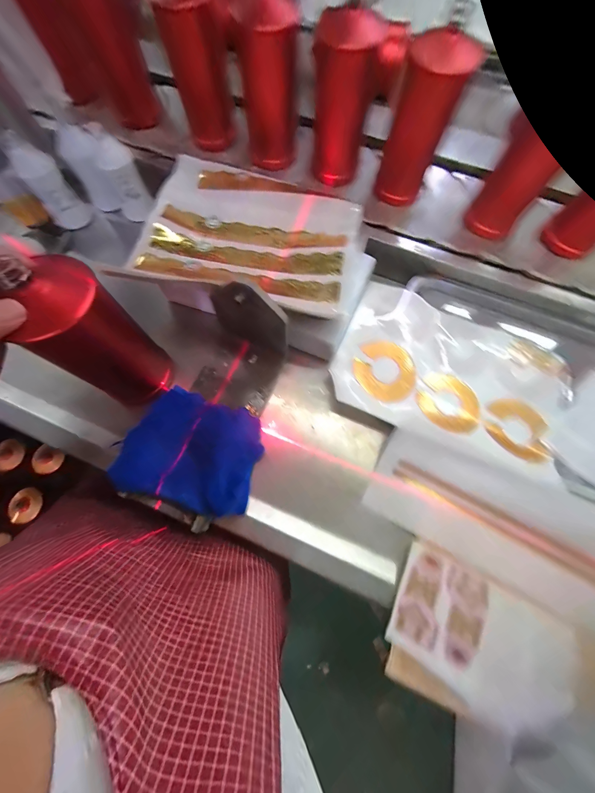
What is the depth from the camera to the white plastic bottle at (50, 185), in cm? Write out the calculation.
Edge pixels: (10, 139), (82, 228)
Real size across the view ~ 18.1 cm
Apparent size = sqrt((82 - 10)**2 + (228 - 139)**2) = 114 px
Focal length ~ 270 px
Depth = focal length * real size / apparent size = 270 * 18.1 / 114 = 42.9 cm
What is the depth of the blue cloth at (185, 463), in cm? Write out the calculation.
Edge pixels: (110, 464), (247, 507)
Real size across the view ~ 17.2 cm
Apparent size = sqrt((247 - 110)**2 + (507 - 464)**2) = 144 px
Depth = focal length * real size / apparent size = 270 * 17.2 / 144 = 32.2 cm
